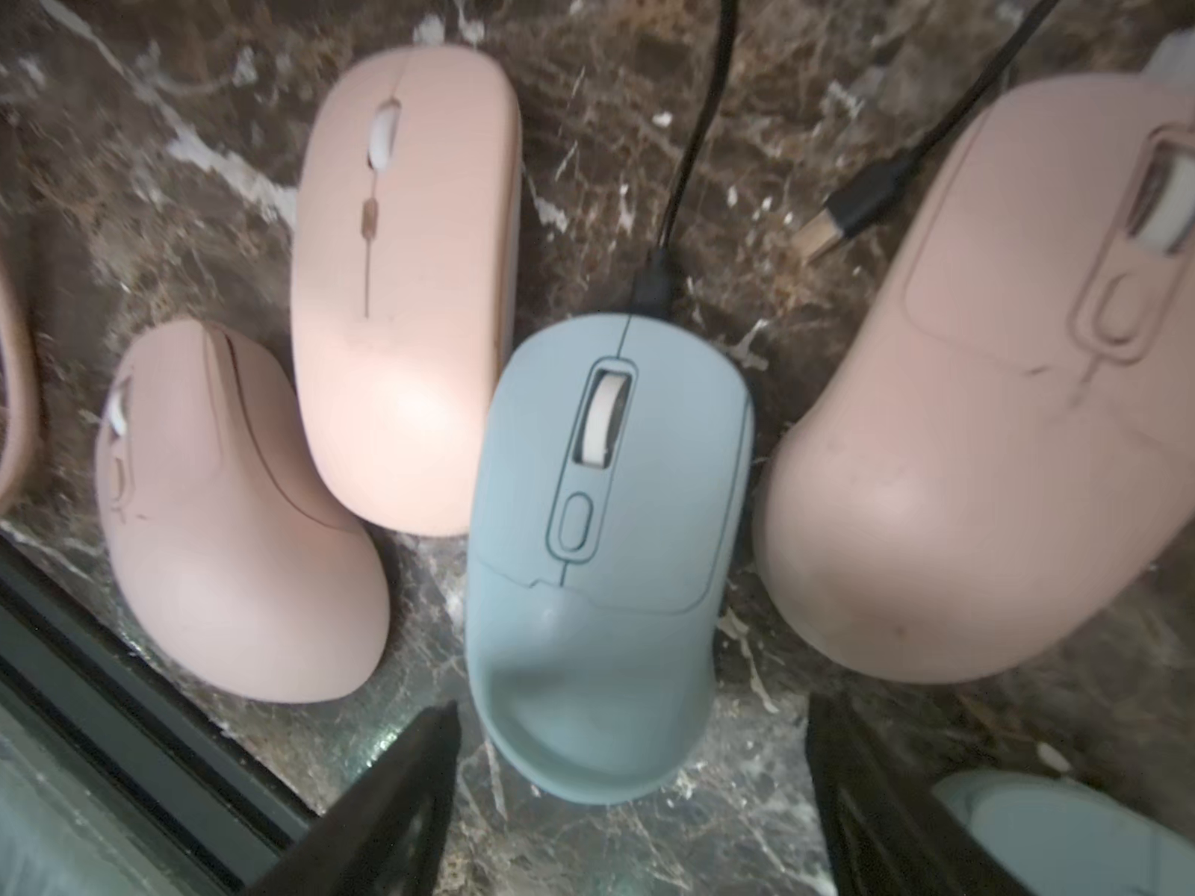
How broad is the flat pink mouse seen at column 409, row 312? Answer: Maybe 5.5 centimetres.
Compare the loose plug seen at column 841, row 216 with the big pink mouse seen at column 1044, row 405: which one is closer to the camera? Answer: The big pink mouse is closest.
Please work out how wide the small blue mouse seen at column 602, row 544 is. Answer: I'd put it at 5.3 centimetres.
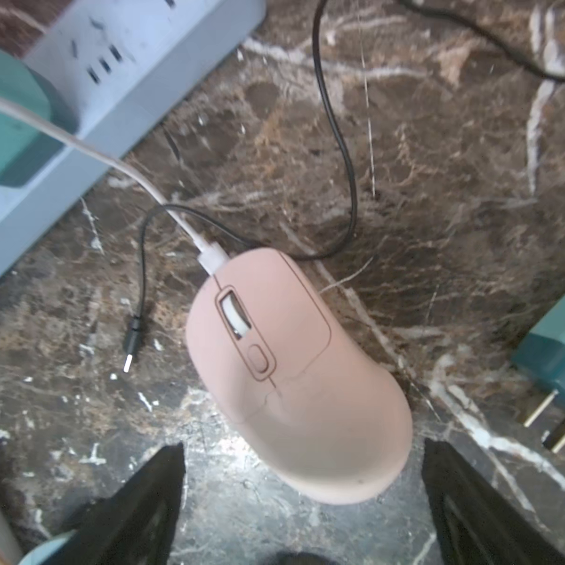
How broad is the pink wireless mouse seen at column 294, row 376? Answer: Maybe 5.2 centimetres.
